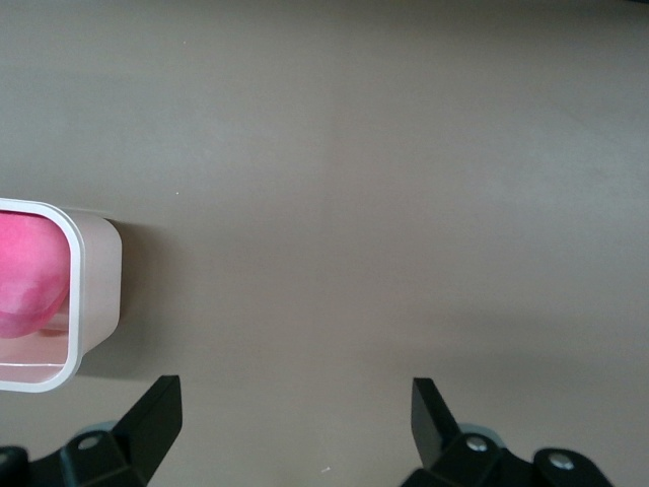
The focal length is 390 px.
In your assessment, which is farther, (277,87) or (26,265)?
(277,87)

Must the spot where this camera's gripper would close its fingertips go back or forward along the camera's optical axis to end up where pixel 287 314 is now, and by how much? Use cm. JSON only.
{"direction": "forward", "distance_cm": 44.0}

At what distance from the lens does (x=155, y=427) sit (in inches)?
5.09

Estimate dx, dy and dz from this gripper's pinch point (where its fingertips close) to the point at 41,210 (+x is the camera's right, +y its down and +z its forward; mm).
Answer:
(-326, -100, 294)

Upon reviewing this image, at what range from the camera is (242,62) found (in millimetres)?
572

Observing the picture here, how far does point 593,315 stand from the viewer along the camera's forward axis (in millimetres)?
584

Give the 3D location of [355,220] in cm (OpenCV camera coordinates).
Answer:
(4.2, -3.6, 58.7)

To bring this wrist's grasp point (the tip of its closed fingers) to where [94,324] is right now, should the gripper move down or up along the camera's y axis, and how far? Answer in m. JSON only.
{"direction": "down", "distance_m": 0.046}

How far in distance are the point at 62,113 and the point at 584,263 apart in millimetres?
817

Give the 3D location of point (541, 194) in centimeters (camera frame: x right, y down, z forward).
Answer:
(31.4, -7.5, 57.2)

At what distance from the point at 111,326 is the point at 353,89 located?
0.503 m

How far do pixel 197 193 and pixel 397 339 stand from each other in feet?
1.235

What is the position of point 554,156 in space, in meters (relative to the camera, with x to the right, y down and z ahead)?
(0.330, -0.129, 0.566)

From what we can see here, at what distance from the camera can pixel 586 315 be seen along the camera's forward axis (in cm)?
58.5

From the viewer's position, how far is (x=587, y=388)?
23.39 inches

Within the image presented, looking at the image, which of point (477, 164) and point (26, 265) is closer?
point (26, 265)

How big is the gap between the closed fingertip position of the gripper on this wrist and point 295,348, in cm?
45.7

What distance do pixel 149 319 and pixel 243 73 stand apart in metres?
0.402

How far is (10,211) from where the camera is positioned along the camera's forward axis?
0.474 metres

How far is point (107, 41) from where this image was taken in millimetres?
577

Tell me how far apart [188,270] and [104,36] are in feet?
1.210

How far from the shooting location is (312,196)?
58.6cm

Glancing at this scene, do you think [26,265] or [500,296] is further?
[500,296]

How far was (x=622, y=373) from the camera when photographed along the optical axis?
1.936ft

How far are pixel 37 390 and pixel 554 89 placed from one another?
2.589ft
